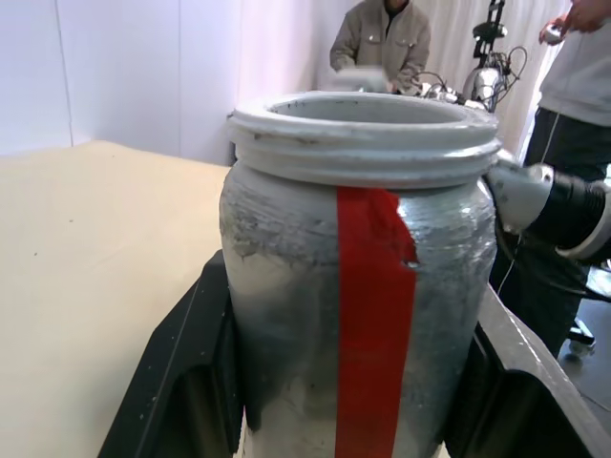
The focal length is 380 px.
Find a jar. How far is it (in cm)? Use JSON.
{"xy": [310, 147], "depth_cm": 5.3}
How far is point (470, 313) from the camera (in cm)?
6.0
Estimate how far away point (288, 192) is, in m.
0.06
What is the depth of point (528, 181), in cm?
28.3
